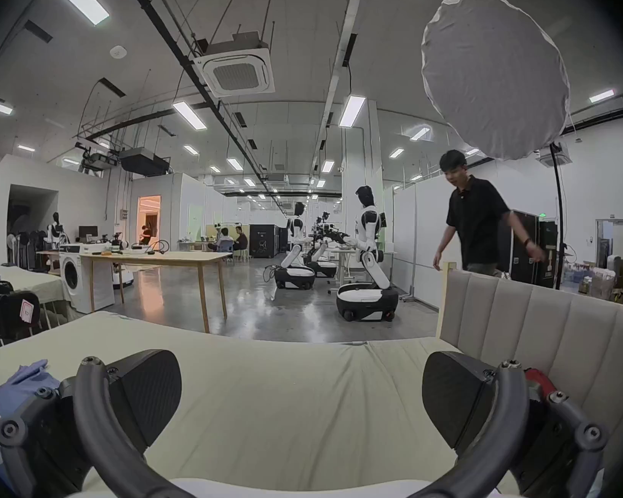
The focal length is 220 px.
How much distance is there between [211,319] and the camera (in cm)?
226.9

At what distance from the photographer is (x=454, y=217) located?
145.6cm

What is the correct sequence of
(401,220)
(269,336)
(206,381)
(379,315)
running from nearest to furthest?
(206,381) < (269,336) < (379,315) < (401,220)

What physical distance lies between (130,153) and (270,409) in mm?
7211

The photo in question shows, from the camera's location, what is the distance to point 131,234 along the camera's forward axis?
5.895m

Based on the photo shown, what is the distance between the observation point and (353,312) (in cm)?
229.8

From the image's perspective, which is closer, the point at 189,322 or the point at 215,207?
the point at 189,322

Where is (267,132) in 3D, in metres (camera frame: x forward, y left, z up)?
(7.405, 1.635, 4.454)

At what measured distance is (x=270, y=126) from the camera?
22.733ft

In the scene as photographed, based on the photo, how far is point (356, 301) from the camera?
226.6 centimetres

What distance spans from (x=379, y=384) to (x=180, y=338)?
0.873 meters

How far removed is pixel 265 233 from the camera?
26.552 ft

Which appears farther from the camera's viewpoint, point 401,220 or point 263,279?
point 263,279

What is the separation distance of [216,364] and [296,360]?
0.306 metres

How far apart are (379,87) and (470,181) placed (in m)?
5.285

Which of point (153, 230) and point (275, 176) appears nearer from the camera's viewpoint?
point (153, 230)

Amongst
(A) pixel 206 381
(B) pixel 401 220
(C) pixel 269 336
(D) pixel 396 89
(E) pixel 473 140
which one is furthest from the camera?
(D) pixel 396 89

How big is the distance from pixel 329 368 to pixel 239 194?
8320 millimetres

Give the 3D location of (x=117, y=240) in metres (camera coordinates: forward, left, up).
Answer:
(2.816, 3.449, 0.158)

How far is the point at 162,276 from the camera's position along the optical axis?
4.165 meters

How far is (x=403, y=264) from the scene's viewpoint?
346.2cm

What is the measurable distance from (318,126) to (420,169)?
477.1 cm

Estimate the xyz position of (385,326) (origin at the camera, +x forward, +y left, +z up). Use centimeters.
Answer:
(216.3, -80.8, -84.2)
